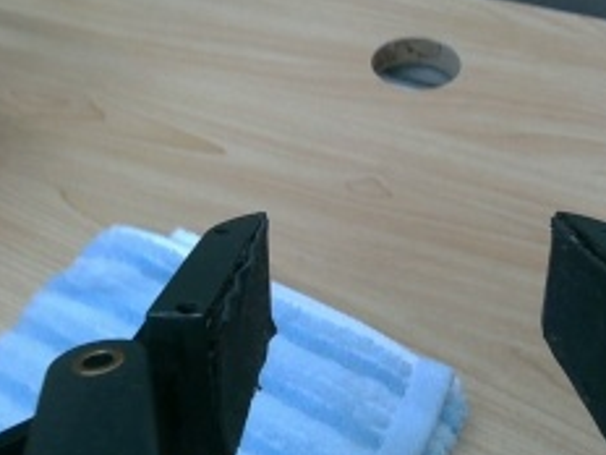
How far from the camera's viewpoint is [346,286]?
0.730 ft

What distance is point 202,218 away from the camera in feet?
0.826

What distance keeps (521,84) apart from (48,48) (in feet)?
0.893

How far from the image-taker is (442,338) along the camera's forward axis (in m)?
0.204

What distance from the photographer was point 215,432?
0.074 meters

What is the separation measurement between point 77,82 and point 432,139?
0.197 meters

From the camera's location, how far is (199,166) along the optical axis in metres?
0.272

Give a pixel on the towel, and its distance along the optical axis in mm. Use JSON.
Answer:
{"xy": [330, 411], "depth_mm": 175}

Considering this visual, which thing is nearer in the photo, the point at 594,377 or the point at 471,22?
the point at 594,377

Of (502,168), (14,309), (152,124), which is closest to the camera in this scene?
(14,309)

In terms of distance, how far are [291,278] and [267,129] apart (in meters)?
0.091

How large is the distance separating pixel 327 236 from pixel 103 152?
0.401 feet

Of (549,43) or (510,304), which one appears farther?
(549,43)

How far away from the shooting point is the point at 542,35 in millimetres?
320

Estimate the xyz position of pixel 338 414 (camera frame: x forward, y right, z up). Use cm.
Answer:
(17.4, 1.1, -5.7)

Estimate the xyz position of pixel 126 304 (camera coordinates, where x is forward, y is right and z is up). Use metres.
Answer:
(0.204, -0.060, -0.027)

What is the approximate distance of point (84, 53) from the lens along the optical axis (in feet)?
1.117

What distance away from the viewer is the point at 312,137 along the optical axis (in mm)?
279
